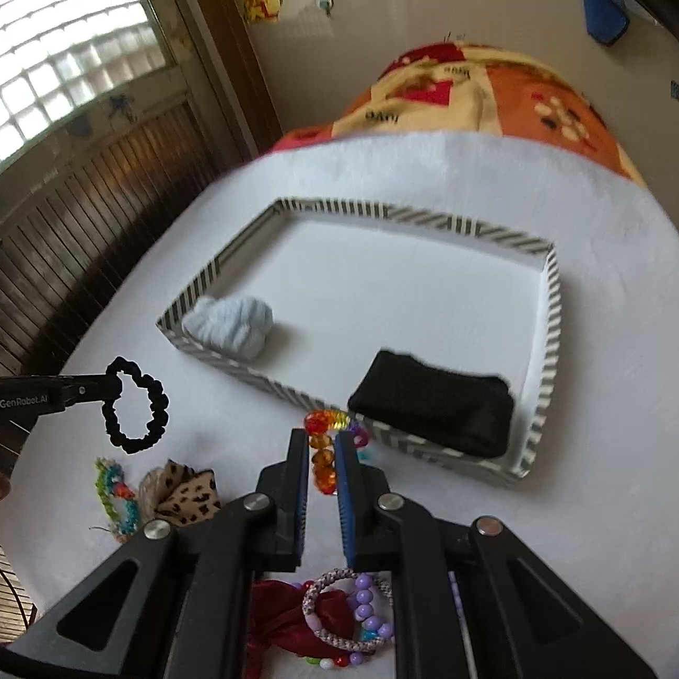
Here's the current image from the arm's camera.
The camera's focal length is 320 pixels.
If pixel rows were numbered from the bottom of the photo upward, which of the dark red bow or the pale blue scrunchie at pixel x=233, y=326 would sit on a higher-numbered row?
the pale blue scrunchie
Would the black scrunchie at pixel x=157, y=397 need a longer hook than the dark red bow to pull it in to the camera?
yes
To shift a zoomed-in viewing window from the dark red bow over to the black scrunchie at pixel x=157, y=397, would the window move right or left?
left
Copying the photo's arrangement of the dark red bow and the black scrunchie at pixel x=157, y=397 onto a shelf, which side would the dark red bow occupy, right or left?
right
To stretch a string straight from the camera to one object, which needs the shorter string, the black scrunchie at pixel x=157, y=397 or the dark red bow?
the dark red bow
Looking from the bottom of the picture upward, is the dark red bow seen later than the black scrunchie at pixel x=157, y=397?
no
